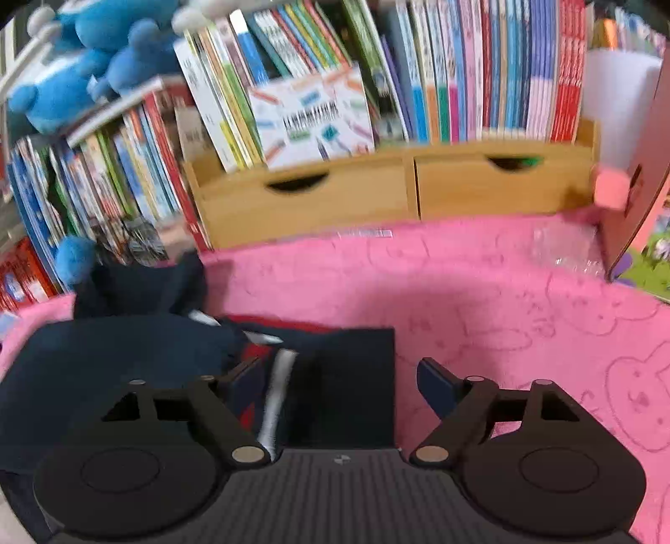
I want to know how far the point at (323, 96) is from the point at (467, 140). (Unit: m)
approximately 0.162 meters

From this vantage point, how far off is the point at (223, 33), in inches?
approximately 10.6 inches

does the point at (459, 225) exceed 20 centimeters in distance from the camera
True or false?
true

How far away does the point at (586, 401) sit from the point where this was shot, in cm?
approximately 13.5 centimeters

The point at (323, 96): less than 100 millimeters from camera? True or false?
false

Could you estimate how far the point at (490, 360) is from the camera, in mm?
approximately 179 millimeters

